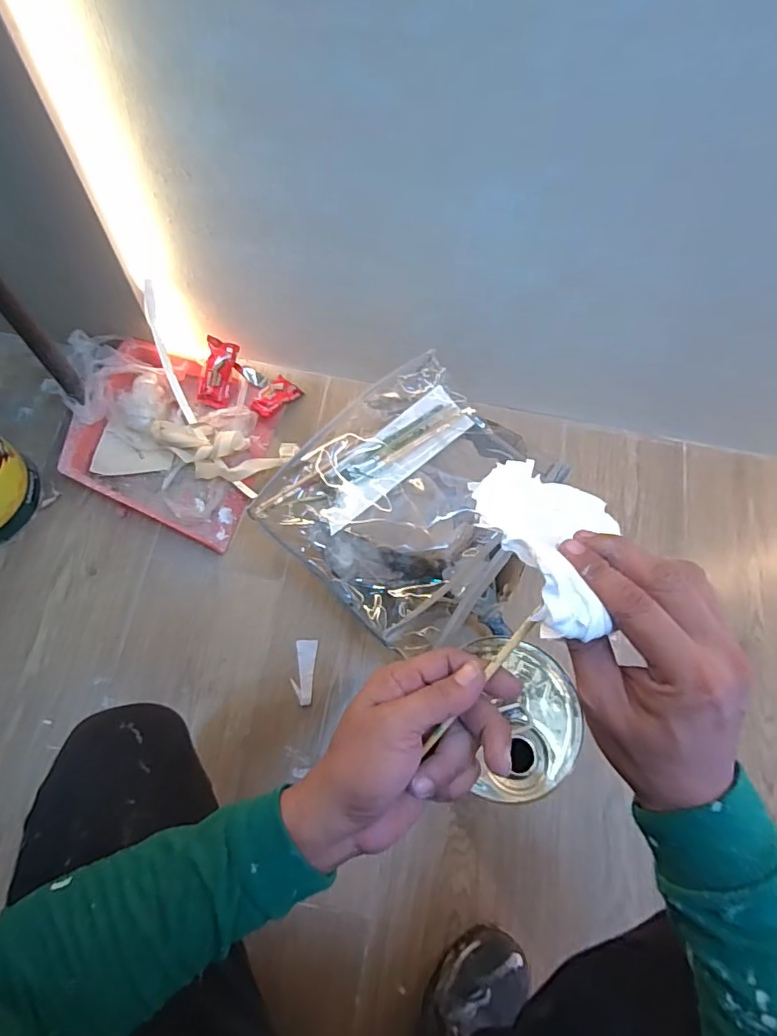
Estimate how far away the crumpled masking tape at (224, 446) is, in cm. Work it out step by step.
Edges: (153, 427), (297, 452)
True size ≈ 22.6 cm
Size in the image = √((297 - 153)² + (452 - 427)²) = 146 px
Focal length ≈ 530 px
Depth = focal length × true size / size in the image = 530 × 22.6 / 146 = 82.0 cm
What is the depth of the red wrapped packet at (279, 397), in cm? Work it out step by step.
Edges: (252, 410), (292, 383)
True size ≈ 7.9 cm
Size in the image = √((292 - 252)² + (410 - 383)²) = 48 px
Depth = focal length × true size / size in the image = 530 × 7.9 / 48 = 87.2 cm
